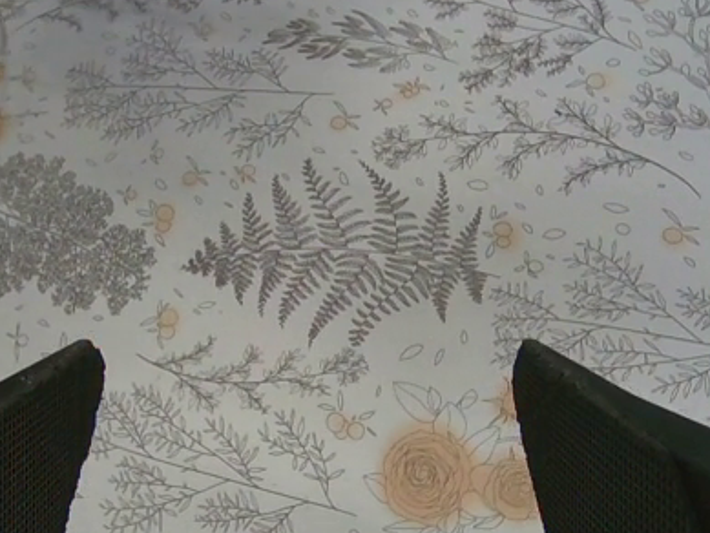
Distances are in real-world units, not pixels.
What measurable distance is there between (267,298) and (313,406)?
0.199 feet

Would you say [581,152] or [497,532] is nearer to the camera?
[497,532]

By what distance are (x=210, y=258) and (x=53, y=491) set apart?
0.879 ft

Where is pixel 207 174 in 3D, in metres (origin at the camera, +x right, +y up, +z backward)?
(-0.083, 0.052, -0.397)

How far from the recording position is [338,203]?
0.379 meters

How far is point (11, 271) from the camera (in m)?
0.399

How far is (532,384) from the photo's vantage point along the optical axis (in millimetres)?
139

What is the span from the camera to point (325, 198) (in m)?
0.381

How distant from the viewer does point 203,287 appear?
37.7 centimetres

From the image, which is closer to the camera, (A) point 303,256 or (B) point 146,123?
(A) point 303,256

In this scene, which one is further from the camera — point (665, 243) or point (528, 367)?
point (665, 243)

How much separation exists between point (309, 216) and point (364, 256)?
0.038 m

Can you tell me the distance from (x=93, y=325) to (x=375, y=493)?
0.174m

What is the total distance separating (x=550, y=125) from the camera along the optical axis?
0.373 metres

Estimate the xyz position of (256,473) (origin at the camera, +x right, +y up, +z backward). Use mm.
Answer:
(-48, -100, -345)

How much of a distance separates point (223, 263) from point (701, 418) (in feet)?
0.785

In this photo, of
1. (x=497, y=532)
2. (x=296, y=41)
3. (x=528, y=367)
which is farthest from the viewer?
(x=296, y=41)

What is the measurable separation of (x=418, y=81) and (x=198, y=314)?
0.568 ft

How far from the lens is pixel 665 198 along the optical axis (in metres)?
0.354

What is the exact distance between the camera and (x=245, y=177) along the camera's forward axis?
15.43 inches

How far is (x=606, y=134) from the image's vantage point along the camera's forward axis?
1.205 ft

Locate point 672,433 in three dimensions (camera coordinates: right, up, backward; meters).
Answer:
(0.042, -0.022, -0.097)

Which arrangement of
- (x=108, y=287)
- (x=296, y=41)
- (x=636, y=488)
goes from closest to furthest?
(x=636, y=488)
(x=108, y=287)
(x=296, y=41)
